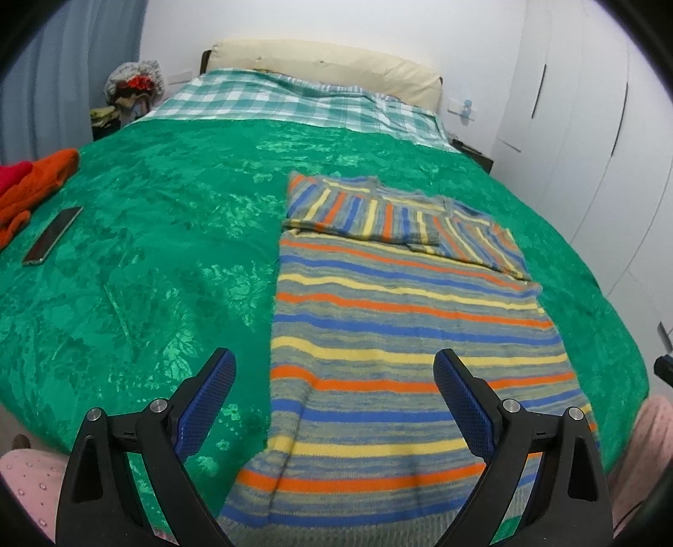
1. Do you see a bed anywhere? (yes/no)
yes
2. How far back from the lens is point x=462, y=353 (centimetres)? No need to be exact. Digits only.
21
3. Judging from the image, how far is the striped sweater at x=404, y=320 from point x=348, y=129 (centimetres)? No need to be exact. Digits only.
100
